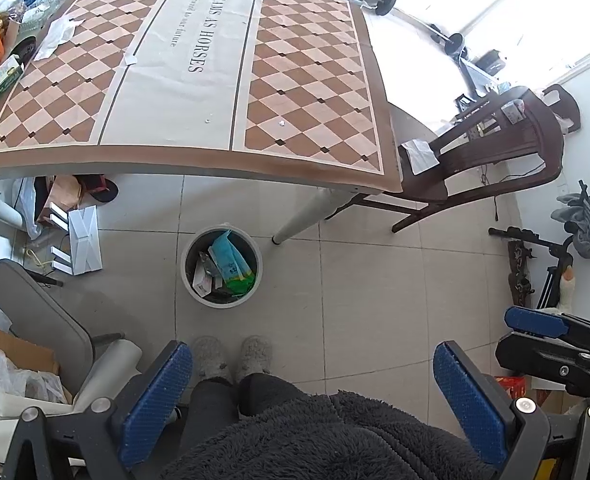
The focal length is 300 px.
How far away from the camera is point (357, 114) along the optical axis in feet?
1.654

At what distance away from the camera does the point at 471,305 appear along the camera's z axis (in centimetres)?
138.2

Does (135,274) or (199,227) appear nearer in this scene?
(135,274)

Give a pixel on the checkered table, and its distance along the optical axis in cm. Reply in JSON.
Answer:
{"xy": [309, 75], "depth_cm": 49.2}

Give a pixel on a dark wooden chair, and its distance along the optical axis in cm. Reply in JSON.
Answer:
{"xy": [491, 157], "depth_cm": 79.5}

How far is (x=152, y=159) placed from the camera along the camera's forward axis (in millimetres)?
362

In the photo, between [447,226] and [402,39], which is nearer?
[447,226]

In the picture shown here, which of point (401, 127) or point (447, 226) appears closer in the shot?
point (401, 127)

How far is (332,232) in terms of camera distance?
1201 millimetres

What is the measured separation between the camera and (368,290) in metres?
1.191

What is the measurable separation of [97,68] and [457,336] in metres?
1.702

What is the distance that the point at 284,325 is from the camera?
41.03 inches

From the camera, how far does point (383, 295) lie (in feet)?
3.960

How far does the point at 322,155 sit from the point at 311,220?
36.9 centimetres

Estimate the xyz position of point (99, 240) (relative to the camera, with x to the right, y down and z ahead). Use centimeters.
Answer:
(-70.2, -0.9, 89.3)

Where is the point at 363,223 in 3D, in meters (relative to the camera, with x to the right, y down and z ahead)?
(0.296, -0.074, 1.264)

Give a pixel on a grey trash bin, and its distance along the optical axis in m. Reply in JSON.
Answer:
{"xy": [187, 267], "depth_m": 0.773}

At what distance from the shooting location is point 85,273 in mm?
844

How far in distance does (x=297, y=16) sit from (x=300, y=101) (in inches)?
11.39

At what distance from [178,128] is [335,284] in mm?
899
